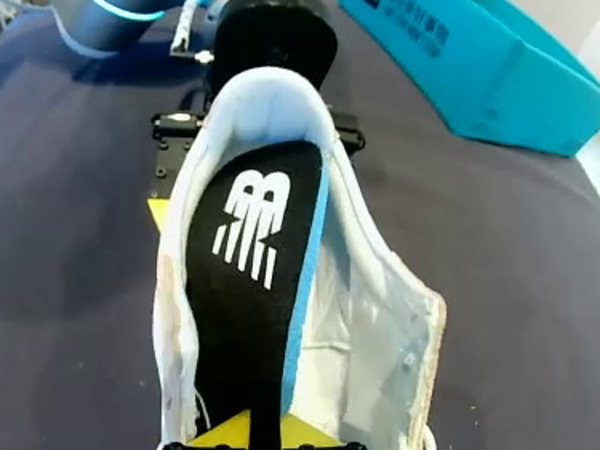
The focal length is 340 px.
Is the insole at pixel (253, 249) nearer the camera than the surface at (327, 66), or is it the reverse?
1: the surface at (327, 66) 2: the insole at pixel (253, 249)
2: the insole at pixel (253, 249)
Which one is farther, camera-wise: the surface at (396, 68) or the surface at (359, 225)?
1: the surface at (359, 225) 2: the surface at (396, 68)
2: the surface at (396, 68)
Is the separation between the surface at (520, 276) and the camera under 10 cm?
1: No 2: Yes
1: No
